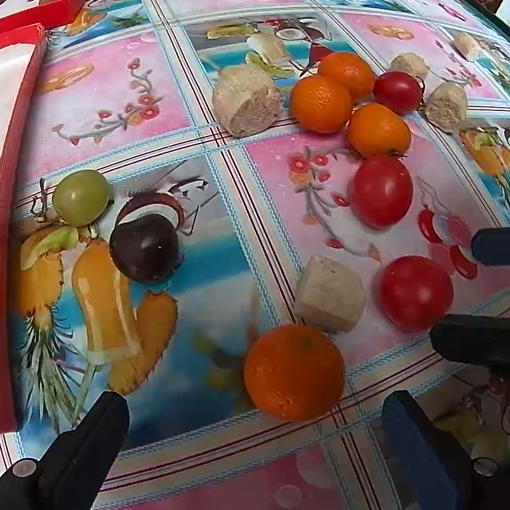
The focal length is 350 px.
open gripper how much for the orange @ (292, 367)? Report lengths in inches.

1.4in

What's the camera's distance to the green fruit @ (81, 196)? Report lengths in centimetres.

13.8cm

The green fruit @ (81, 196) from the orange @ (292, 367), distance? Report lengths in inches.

4.6in

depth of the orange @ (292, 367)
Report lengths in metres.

0.110m

